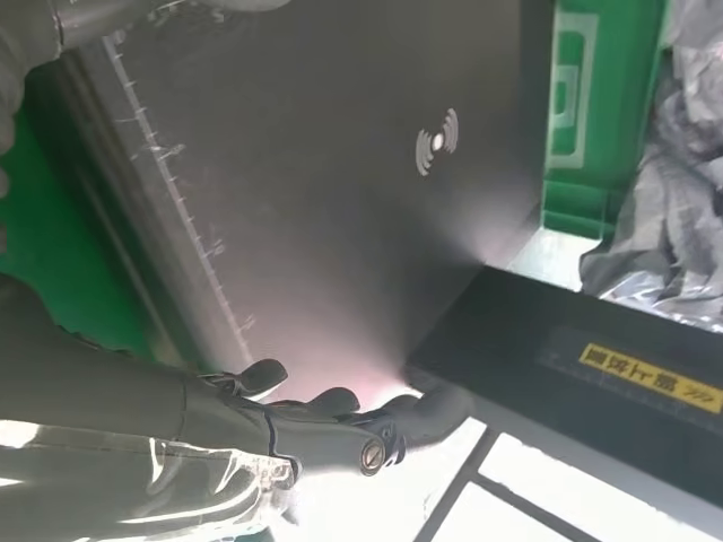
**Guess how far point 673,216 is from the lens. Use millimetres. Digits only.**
531

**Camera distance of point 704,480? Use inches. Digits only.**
12.2

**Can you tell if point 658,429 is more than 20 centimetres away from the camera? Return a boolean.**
true

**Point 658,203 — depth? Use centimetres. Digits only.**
54.4

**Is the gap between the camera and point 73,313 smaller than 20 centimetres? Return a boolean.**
false

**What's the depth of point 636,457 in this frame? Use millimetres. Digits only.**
328

